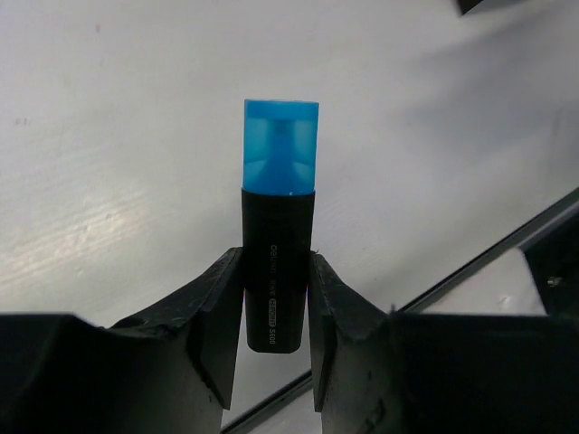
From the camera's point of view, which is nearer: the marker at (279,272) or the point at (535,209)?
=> The marker at (279,272)
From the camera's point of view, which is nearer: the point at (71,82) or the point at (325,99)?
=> The point at (71,82)
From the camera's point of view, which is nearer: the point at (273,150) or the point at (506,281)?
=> The point at (273,150)
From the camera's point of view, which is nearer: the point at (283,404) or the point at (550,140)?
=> The point at (283,404)
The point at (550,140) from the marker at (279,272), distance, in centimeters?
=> 38.8cm
